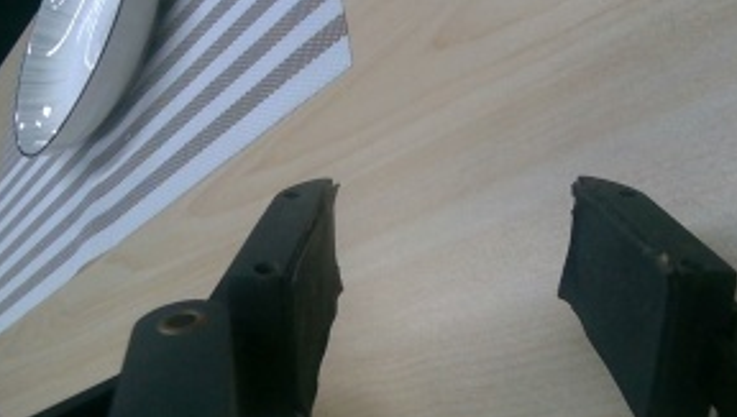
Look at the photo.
[INFO] the point at 16,331 z-depth: 39.5 cm
[INFO] the white bowl at 83,6 distance from the grey-and-white striped placemat at 195,88: 19.1 cm
[INFO] Distance (the point at 16,331, the point at 52,205): 8.8 cm
[INFO] the grey-and-white striped placemat at 195,88 depth value: 27.9 cm
